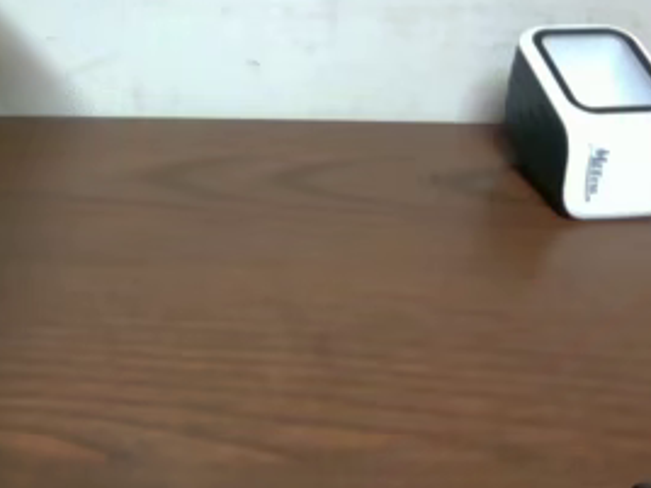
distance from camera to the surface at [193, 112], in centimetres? 58.4 centimeters
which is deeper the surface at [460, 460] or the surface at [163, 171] the surface at [163, 171]
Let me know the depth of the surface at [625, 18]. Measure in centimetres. 59.7 centimeters
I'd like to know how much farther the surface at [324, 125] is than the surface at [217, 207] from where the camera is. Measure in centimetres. 11.8 centimeters
